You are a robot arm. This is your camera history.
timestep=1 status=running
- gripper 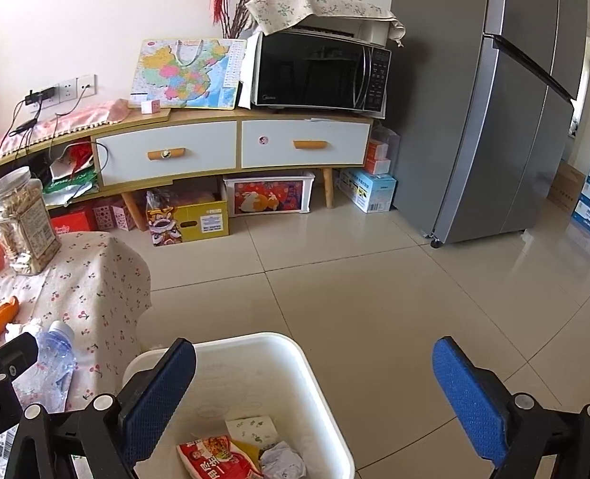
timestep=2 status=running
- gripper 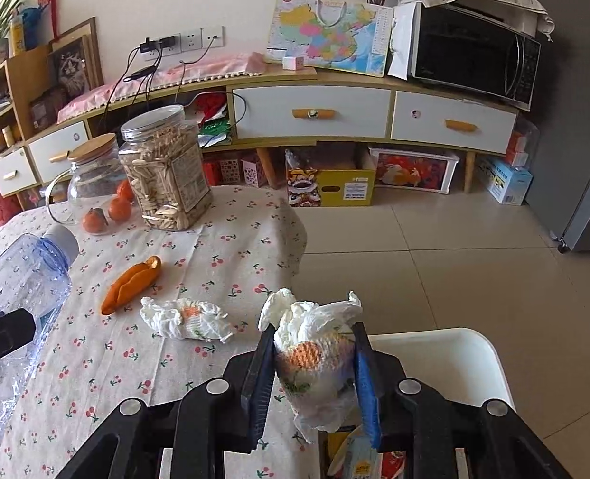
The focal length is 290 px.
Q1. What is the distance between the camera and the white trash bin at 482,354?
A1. around 27.5 cm

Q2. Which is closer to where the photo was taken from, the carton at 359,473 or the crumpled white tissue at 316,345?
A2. the crumpled white tissue

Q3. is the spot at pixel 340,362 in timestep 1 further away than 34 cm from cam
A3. yes

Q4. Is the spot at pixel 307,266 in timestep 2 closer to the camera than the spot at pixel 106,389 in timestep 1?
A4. no

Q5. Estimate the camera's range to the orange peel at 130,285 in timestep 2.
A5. around 27.6 cm

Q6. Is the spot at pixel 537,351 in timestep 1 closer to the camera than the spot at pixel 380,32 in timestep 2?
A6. yes

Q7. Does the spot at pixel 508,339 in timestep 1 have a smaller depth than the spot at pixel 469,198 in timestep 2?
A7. yes

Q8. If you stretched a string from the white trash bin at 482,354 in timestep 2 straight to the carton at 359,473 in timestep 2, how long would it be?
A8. around 22.9 cm

